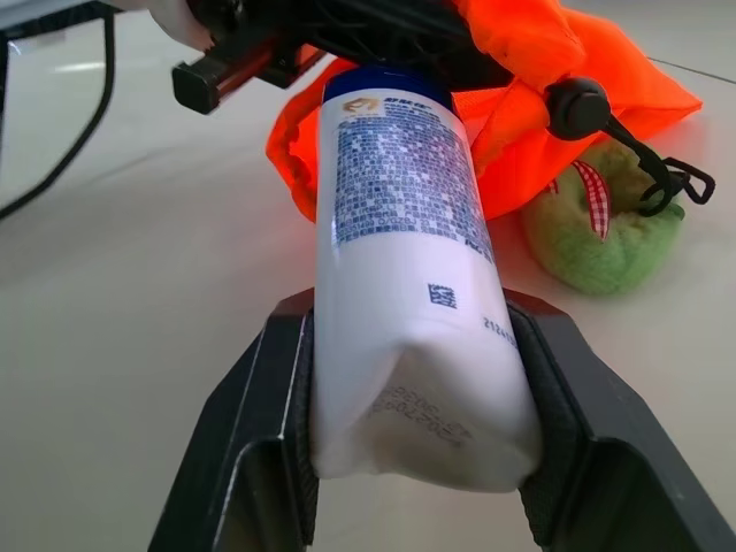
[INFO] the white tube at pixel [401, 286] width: 31mm.
